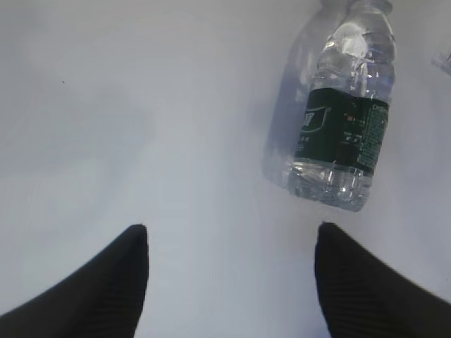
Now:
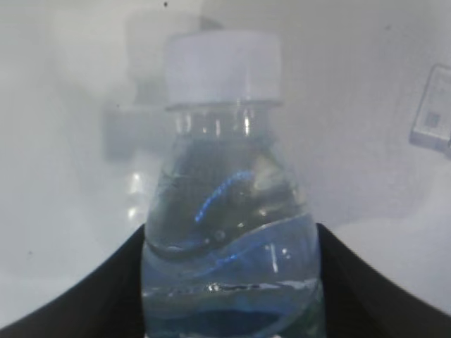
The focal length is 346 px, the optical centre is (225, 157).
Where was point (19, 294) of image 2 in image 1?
[240, 77]
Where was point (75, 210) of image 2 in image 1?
[281, 46]
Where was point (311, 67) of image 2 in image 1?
[400, 19]
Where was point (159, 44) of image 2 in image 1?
out of view
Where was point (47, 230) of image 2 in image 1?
[266, 51]
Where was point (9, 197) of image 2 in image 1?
[255, 31]
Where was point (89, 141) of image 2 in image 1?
[299, 19]
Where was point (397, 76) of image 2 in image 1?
[432, 34]
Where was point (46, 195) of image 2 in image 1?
[272, 36]
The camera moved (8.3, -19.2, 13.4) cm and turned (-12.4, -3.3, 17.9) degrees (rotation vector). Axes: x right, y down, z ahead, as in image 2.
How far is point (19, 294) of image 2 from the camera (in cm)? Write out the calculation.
Match in image 1: (240, 77)
Lens distortion: small
With the camera's turn undone = (240, 77) rotated by (12.4, 3.3, -17.9) degrees = (222, -11)
Disparity in y = -11 − 294 = -305 px
Pixels from centre = -11 − 157 = -168 px
Depth = (focal length × move down − pixels from centre × move ahead) / disparity = (346 × (-19.2) − (-168) × 13.4) / (-305) = (-6643.2 − (-2251.2)) / (-305) = -4392 / (-305) = 14.4 cm
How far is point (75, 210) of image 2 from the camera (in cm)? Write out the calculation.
Match in image 1: (281, 46)
Lens distortion: small
With the camera's turn undone = (281, 46) rotated by (12.4, 3.3, -17.9) degrees = (255, -62)
Disparity in y = -62 − 210 = -272 px
Pixels from centre = -62 − 157 = -219 px
Depth = (focal length × move down − pixels from centre × move ahead) / disparity = (346 × (-19.2) − (-219) × 13.4) / (-272) = (-6643.2 − (-2934.6)) / (-272) = -3708.6 / (-272) = 13.6 cm
